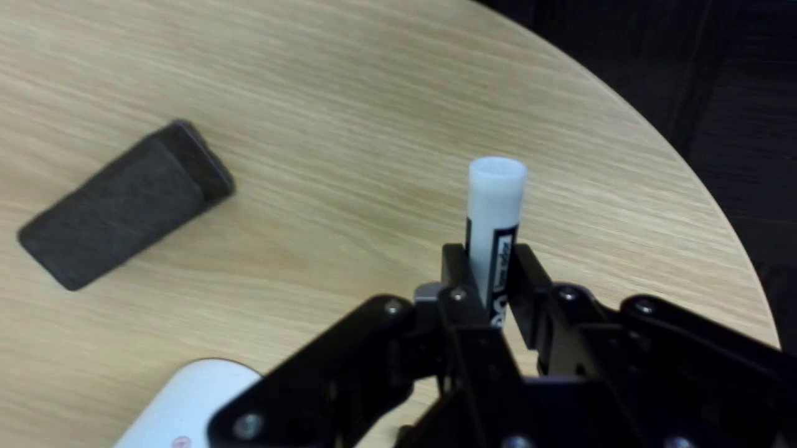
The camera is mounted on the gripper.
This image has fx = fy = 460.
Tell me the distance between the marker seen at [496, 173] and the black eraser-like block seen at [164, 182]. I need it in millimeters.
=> 187 mm
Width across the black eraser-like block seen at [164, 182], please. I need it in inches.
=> 1.9 in
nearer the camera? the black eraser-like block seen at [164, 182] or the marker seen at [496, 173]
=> the marker
